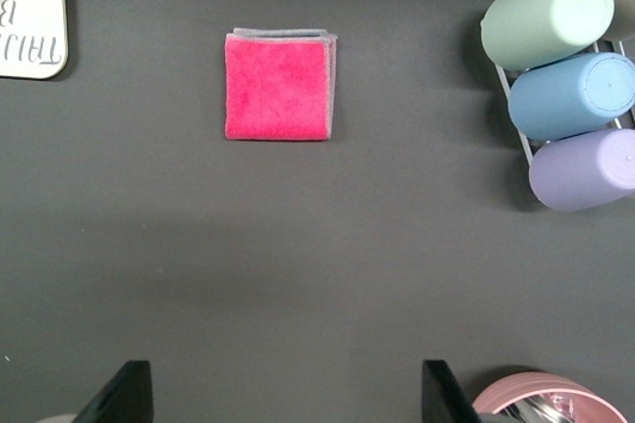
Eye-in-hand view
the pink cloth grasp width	4.7 inches
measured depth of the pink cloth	20.2 inches
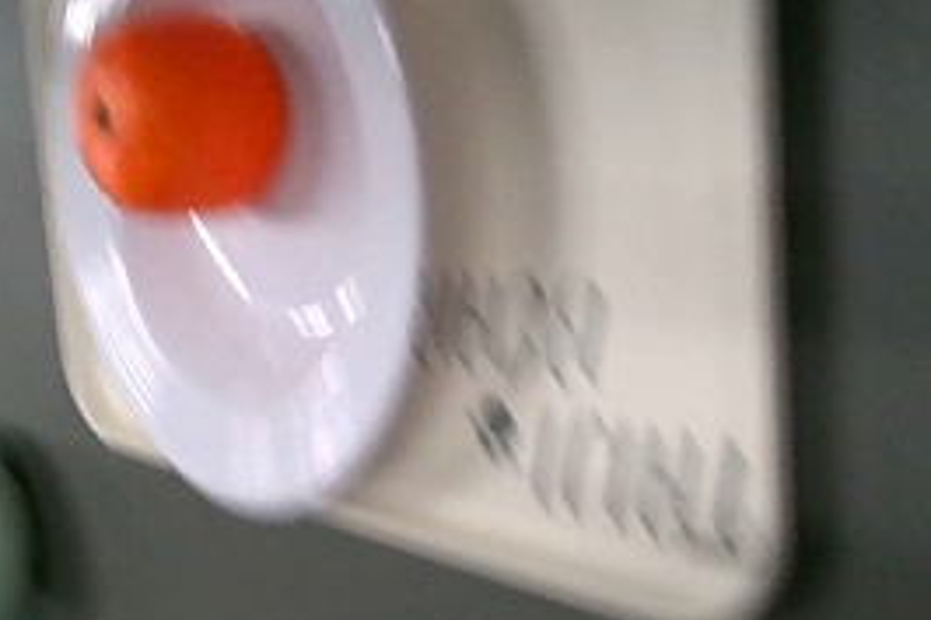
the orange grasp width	2.7 inches
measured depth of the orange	16.9 inches
